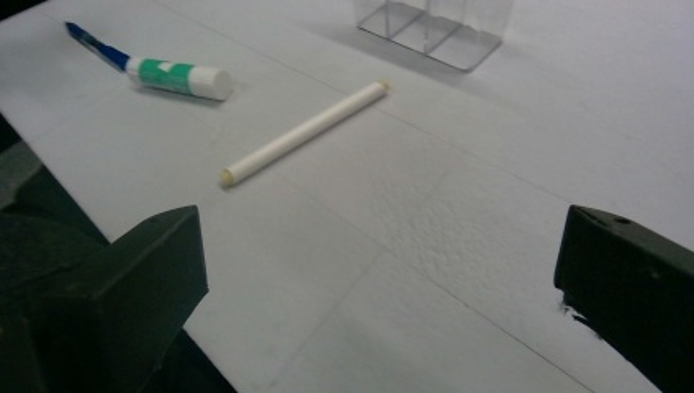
Of the green-and-white glue stick and the blue pen near (107, 53), nearest the camera position is the green-and-white glue stick.
The green-and-white glue stick has a width of 22 millimeters.
